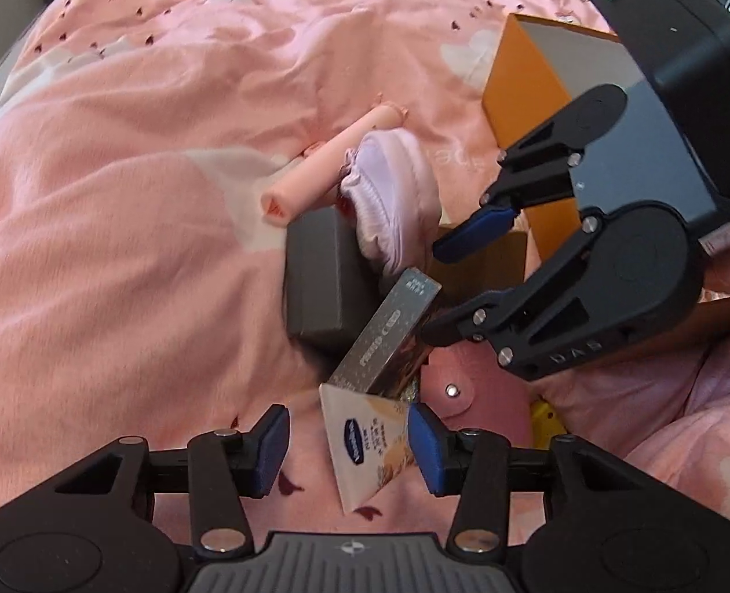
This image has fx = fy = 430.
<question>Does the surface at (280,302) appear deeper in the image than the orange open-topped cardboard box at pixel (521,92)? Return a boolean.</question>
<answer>false</answer>
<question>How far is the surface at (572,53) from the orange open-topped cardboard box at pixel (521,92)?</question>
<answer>0.111 metres</answer>
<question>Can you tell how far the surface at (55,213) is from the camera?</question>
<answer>0.158 metres</answer>
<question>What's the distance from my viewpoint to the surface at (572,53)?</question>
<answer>0.360 metres</answer>
